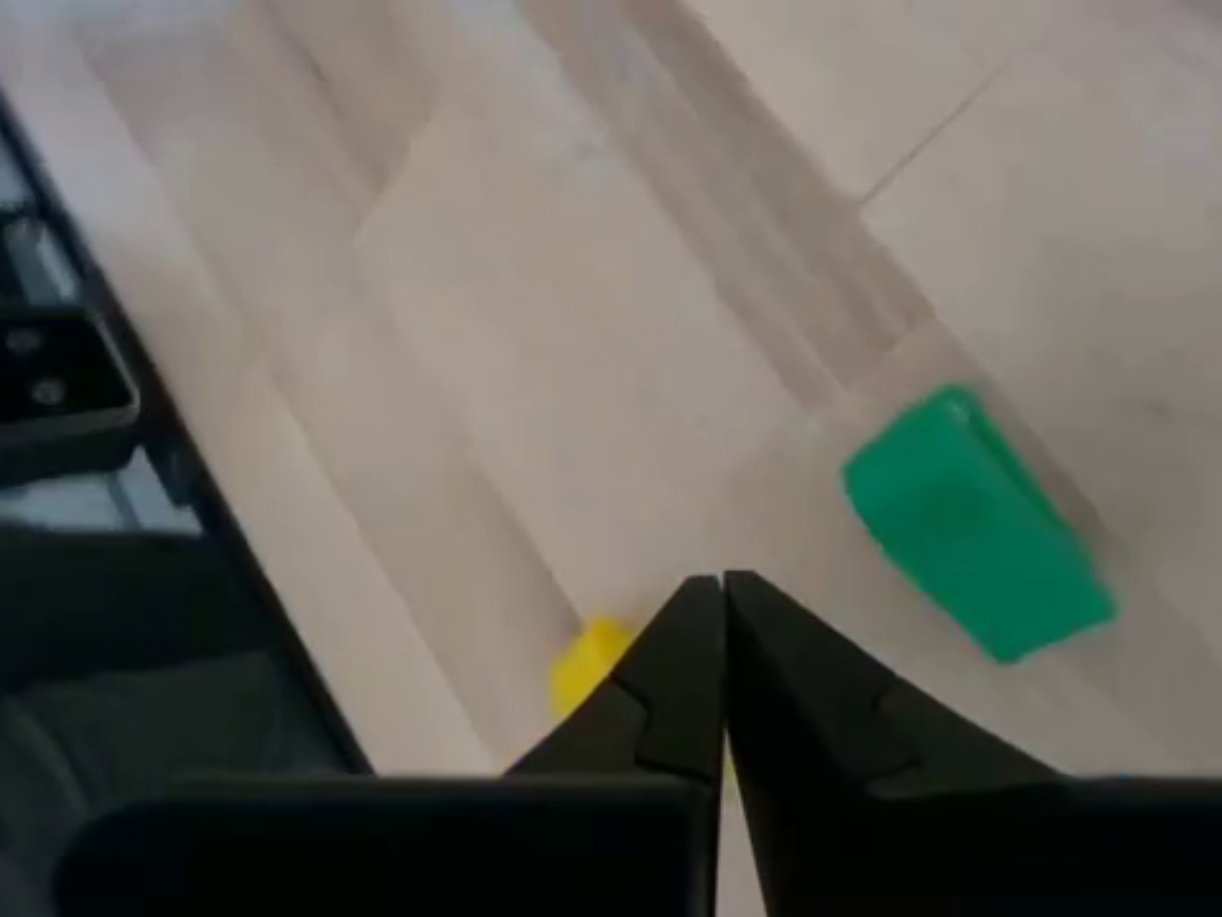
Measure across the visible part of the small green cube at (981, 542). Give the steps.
Physical size ≈ 3.8 cm
Edges: (892, 420), (1054, 643)
Apparent size = √((1054 - 892)² + (643 - 420)²) = 276 px
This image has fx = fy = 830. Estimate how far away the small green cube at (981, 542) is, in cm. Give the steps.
Distance from the camera = focal length · physical size / apparent size = 830 · 3.8 / 276 = 11.4 cm
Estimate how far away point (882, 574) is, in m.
0.139
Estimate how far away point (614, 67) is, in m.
0.150
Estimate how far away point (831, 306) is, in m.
0.136
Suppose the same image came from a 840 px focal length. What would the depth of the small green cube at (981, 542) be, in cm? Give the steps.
Distance from the camera = focal length · physical size / apparent size = 840 · 3.8 / 276 = 11.6 cm
